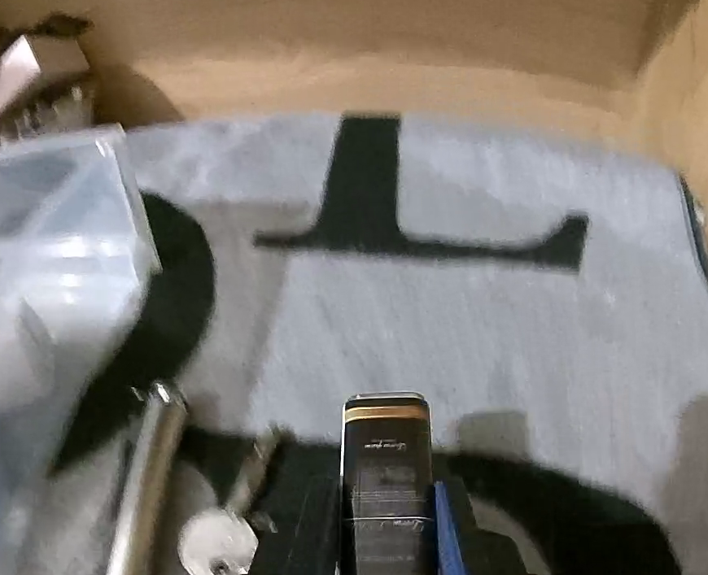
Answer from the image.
Give an estimate of the distance between the black-and-gold rectangular box near 386,532 and the spot at pixel 668,60. Answer in mm. About 339mm apart.
Which of the black-and-gold rectangular box near 386,532 or the spot at pixel 241,455 is the shorter distance from the camera? the black-and-gold rectangular box near 386,532
From where the camera sits, does the spot at pixel 668,60 lie nearer than the spot at pixel 171,434? no
